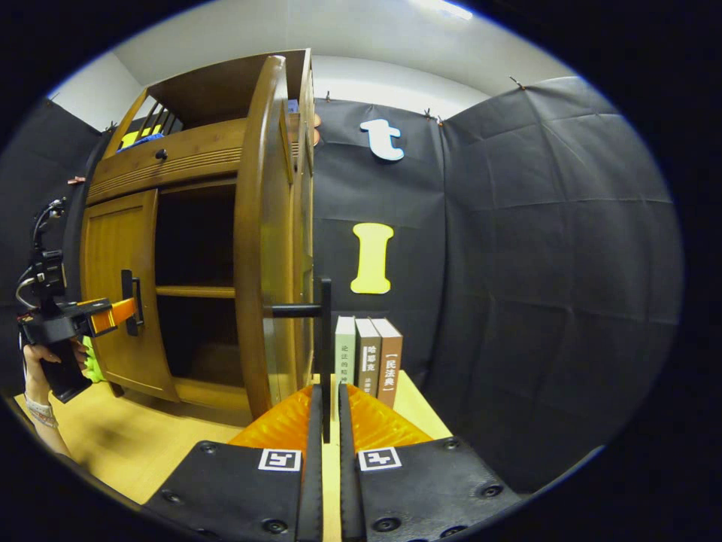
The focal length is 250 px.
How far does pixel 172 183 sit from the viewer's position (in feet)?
1.077

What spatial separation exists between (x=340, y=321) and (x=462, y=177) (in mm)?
864

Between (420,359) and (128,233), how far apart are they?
1.226 m

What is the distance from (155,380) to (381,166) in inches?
46.26

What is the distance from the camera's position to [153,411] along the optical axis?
34.8cm

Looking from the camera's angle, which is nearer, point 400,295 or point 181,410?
point 181,410

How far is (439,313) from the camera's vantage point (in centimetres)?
108.0

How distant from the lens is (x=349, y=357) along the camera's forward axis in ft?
1.601

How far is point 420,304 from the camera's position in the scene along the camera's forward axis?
1.059 meters

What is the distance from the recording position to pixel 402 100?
1041 mm

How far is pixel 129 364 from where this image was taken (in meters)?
0.314

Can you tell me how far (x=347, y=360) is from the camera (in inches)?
19.24

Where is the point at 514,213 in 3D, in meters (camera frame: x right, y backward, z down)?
(0.554, -0.714, -0.231)

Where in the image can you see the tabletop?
(129, 444)

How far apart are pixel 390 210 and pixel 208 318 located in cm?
86.8

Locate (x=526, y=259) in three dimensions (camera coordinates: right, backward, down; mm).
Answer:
(563, -672, -48)

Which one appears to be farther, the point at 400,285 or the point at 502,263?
the point at 400,285

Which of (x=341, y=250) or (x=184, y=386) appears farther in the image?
(x=341, y=250)
